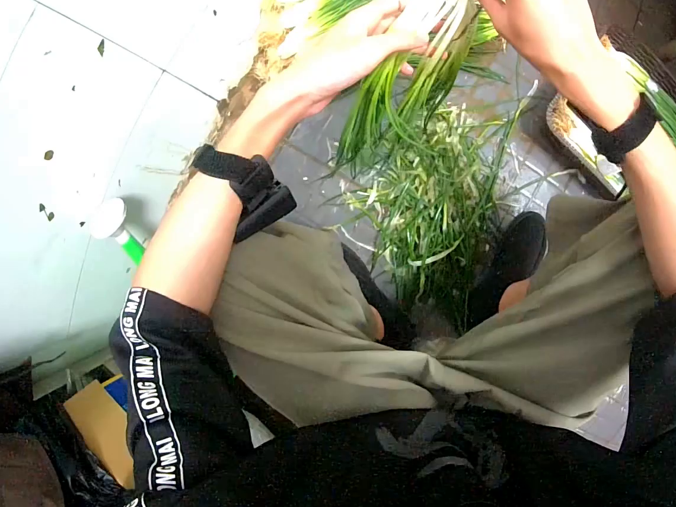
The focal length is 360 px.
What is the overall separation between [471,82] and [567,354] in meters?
0.615

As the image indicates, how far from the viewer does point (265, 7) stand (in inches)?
24.53

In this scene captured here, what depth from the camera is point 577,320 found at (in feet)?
1.113

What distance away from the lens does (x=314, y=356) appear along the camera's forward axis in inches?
14.37

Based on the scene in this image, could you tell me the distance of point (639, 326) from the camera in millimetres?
258

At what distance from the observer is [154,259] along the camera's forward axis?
26.7 centimetres

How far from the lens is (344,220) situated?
2.592 ft

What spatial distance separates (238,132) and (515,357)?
0.381 metres

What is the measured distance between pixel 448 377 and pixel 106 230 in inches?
22.59

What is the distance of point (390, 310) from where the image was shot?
787mm

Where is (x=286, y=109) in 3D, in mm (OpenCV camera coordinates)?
(-41, -109, 261)

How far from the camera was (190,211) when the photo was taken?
26.5 cm

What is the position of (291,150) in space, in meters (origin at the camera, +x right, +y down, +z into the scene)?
(-0.108, -0.229, 0.792)

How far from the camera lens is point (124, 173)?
600mm

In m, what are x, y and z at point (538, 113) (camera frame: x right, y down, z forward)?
(0.459, -0.322, 0.699)
